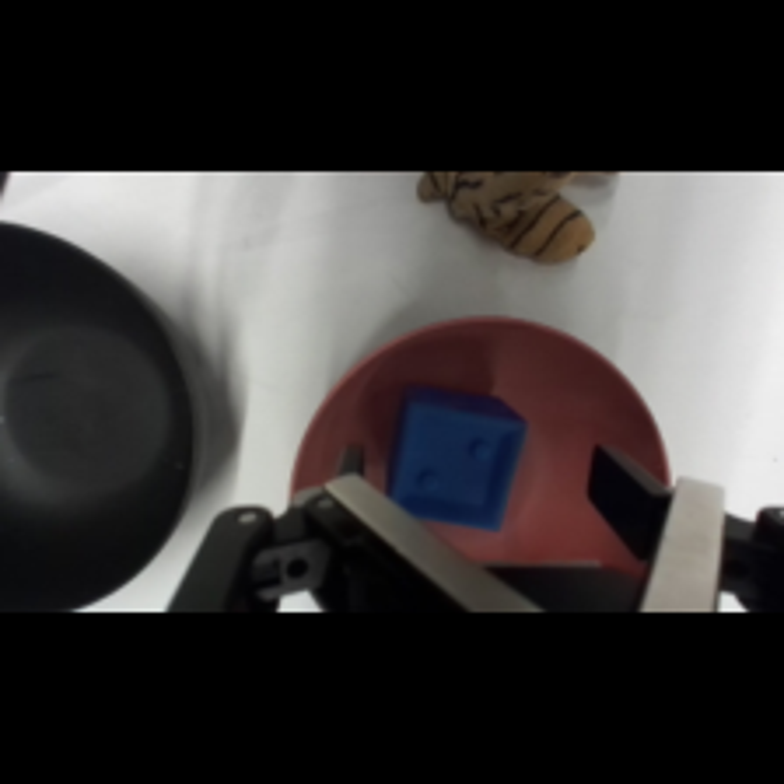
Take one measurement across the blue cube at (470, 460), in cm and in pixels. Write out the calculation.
Physical span ≈ 5.7 cm
Edge pixels: (395, 445), (516, 470)
Span in the image = √((516 - 395)² + (470 - 445)²) = 124 px
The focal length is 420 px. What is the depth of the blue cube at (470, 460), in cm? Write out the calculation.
Depth = focal length · physical span / span in the image = 420 · 5.7 / 124 = 19.3 cm
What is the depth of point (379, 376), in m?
0.23
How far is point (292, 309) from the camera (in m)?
0.23
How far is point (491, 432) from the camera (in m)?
0.19
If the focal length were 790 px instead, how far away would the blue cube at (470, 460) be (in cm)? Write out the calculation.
Depth = focal length · physical span / span in the image = 790 · 5.7 / 124 = 36.3 cm
